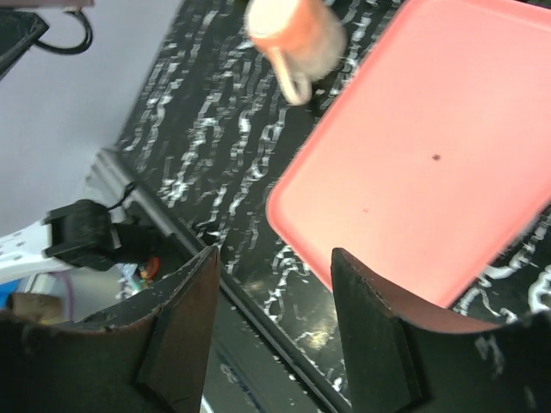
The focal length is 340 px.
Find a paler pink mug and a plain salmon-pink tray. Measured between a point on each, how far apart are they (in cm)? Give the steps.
Paler pink mug: at (293, 31), depth ~ 34.5 cm
Plain salmon-pink tray: at (430, 172), depth ~ 31.5 cm
Offset in the image plane ~ 19.6 cm
Depth offset = 34.5 - 31.5 = 3.0 cm
Distance = sqrt(offset in the image plane**2 + depth offset**2) = sqrt(19.6**2 + 3.0**2) = 19.8 cm
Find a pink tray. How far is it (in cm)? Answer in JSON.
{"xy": [413, 172], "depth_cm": 32.4}
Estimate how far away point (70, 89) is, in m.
0.623
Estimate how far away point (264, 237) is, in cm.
42.2
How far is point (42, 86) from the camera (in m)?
0.594
